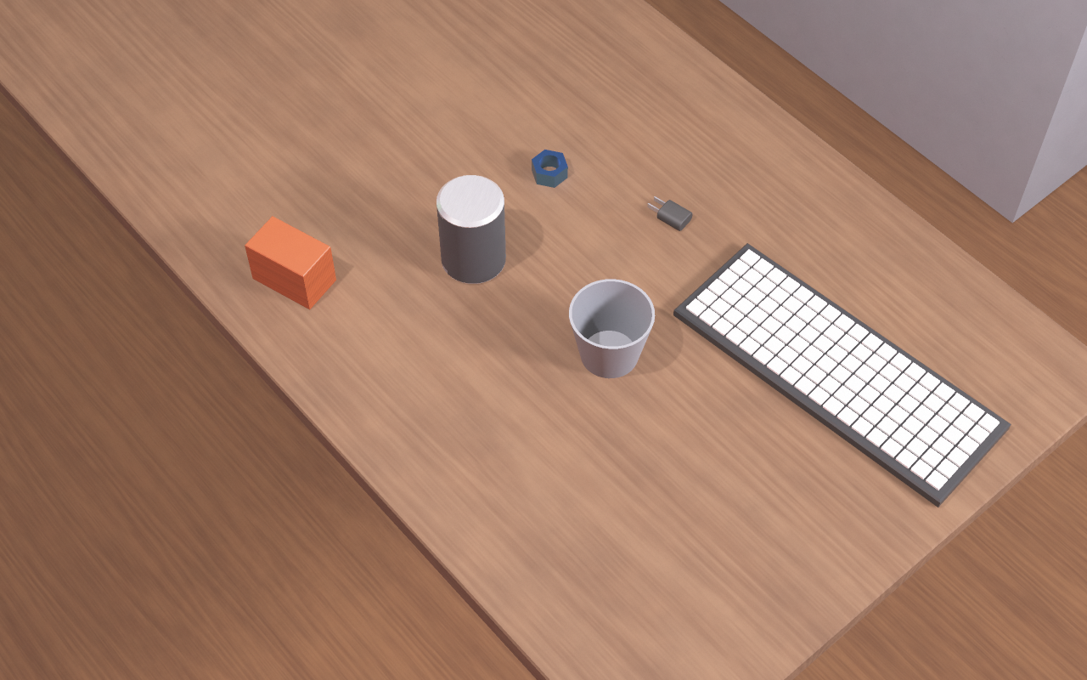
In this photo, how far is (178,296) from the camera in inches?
111.31

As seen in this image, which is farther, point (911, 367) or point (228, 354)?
point (228, 354)

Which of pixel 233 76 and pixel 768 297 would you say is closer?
pixel 768 297

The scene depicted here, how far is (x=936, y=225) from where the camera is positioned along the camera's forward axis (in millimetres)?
2919

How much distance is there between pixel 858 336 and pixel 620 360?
0.269m

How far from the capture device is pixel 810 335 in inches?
69.72

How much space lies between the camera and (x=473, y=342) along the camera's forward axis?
70.30 inches

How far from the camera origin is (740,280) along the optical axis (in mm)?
1814

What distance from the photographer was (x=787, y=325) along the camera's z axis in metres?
1.779

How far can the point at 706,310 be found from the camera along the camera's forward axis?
179.0cm

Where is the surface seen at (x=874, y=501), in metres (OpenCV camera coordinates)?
(0.342, 0.166, 1.672)

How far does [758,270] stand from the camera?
5.980 feet

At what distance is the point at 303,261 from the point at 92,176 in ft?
1.086

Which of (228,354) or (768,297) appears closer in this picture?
(768,297)

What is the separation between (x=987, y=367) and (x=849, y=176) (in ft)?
0.983

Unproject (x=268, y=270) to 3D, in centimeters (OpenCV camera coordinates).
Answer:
(-30.5, -7.7, 179.7)

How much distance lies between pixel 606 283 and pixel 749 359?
17.6 cm

